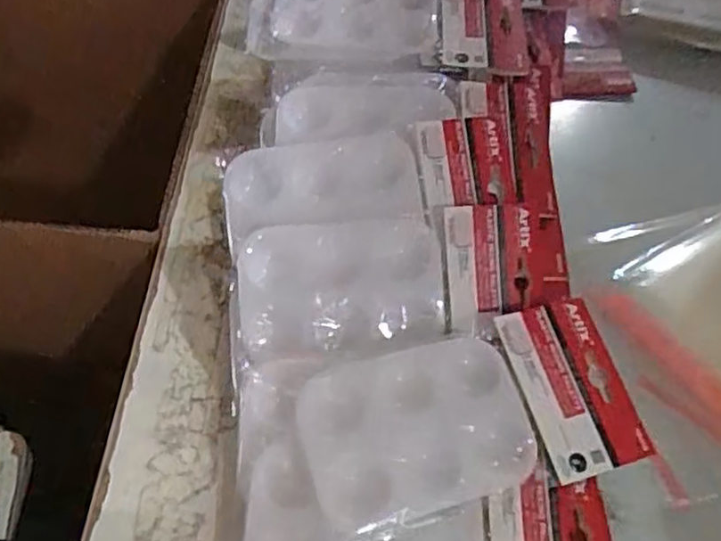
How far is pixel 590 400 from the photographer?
0.414 metres

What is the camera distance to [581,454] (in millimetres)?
396

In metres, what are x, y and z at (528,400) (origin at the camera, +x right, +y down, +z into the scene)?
(0.096, 0.074, 0.405)

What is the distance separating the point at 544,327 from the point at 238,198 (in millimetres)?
206

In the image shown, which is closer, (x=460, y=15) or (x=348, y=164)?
(x=348, y=164)

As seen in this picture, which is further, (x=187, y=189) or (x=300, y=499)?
(x=187, y=189)

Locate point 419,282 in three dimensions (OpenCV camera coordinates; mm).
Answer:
(36, 7, 431)

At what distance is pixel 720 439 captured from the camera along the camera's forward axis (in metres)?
0.449

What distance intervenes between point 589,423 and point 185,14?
22.25 inches

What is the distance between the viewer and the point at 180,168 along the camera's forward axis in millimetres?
559

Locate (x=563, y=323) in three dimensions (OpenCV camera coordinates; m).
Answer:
(0.124, 0.032, 0.428)

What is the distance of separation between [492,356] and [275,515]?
0.148m

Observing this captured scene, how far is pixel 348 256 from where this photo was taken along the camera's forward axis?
0.433m

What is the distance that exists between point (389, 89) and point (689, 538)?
33.9cm

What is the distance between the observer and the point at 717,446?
1.466ft

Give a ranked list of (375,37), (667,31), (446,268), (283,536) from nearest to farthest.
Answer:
(283,536) → (446,268) → (375,37) → (667,31)

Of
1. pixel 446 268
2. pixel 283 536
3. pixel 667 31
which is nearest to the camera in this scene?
pixel 283 536

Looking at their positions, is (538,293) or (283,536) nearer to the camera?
(283,536)

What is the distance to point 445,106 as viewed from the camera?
1.544 feet

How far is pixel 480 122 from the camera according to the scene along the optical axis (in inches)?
18.27

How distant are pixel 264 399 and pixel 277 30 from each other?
0.272 meters

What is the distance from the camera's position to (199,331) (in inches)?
18.51

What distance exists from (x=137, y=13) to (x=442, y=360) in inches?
21.15
